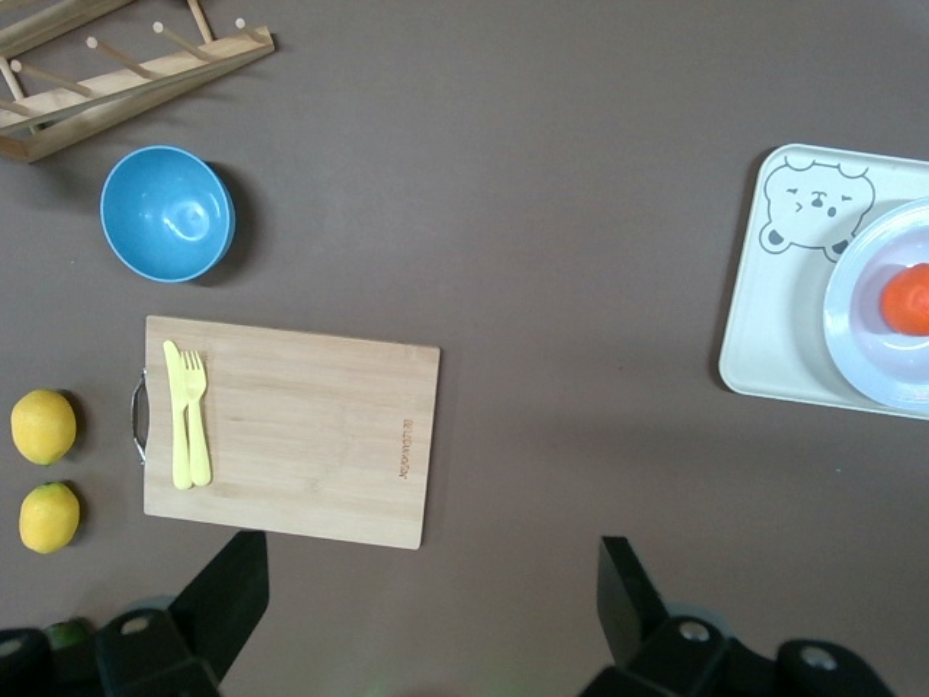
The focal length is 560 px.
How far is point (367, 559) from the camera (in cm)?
66.8
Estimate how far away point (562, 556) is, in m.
0.659
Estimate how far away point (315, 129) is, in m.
0.596
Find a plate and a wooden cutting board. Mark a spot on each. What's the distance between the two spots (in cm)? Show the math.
Plate: pixel (886, 362), depth: about 60.9 cm
Wooden cutting board: pixel (317, 420), depth: about 63.2 cm
Gap across the image: about 62.9 cm
Depth gap = 63.2 - 60.9 = 2.3 cm
Total distance = sqrt(gap across the image^2 + depth gap^2) = sqrt(62.9^2 + 2.3^2) = 62.9 cm
